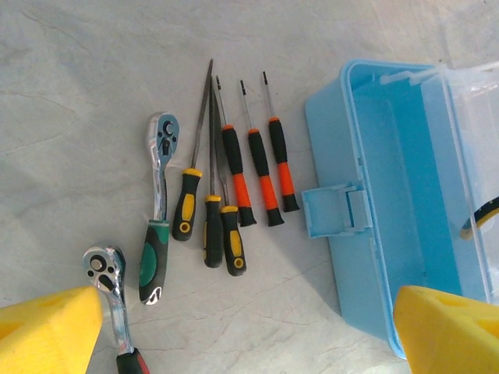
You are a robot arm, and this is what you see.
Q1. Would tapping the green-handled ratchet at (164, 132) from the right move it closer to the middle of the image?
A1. No

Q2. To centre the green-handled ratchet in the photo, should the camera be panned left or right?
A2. Left

